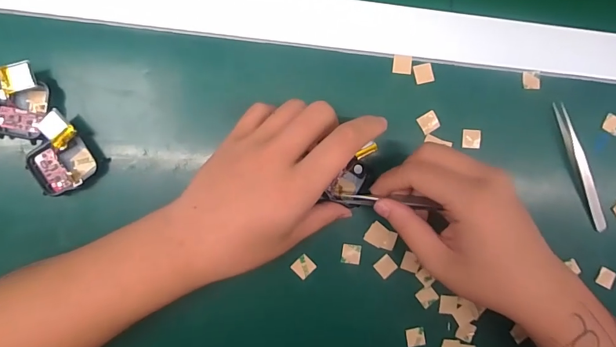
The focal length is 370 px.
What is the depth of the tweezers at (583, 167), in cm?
31.9
